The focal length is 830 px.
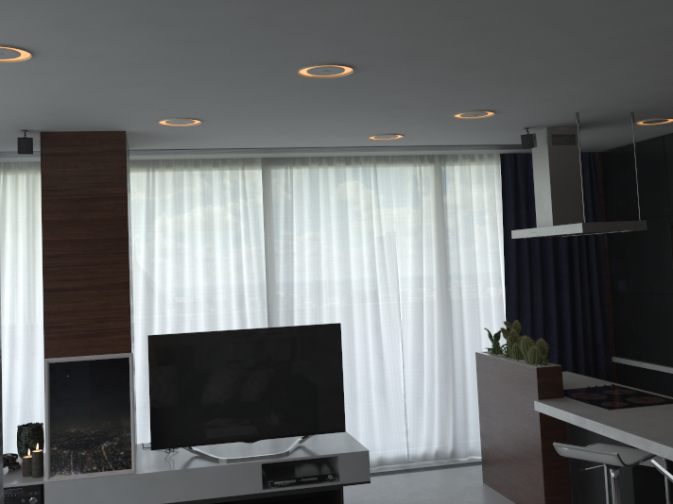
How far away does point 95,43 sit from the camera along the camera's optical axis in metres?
3.10

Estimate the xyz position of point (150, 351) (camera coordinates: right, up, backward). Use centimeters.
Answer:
(-115, -61, -525)

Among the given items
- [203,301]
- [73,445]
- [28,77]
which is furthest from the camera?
[203,301]

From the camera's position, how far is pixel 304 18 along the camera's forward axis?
9.47ft

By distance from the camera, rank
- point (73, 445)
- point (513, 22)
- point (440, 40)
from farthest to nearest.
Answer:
1. point (73, 445)
2. point (440, 40)
3. point (513, 22)

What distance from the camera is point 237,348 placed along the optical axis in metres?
5.37

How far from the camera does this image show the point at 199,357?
17.4ft

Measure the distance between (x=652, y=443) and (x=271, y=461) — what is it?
7.38 feet

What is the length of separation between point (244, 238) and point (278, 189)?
485 millimetres

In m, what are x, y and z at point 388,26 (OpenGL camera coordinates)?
(0.19, 0.83, -3.04)

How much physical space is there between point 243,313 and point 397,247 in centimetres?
139

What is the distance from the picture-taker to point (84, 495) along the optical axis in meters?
4.96

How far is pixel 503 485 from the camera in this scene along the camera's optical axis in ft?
19.6

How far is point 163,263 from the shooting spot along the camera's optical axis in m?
6.59

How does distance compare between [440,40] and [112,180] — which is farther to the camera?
[112,180]

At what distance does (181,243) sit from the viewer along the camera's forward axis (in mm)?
6602

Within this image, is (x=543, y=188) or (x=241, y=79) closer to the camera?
(x=241, y=79)

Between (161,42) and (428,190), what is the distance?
13.8 ft

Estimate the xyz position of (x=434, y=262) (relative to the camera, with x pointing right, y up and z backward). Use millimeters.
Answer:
(831, -90, -7099)

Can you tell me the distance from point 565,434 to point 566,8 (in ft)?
10.7

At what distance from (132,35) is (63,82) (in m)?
0.86

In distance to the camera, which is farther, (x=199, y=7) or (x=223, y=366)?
(x=223, y=366)

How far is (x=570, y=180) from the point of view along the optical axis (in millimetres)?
5732
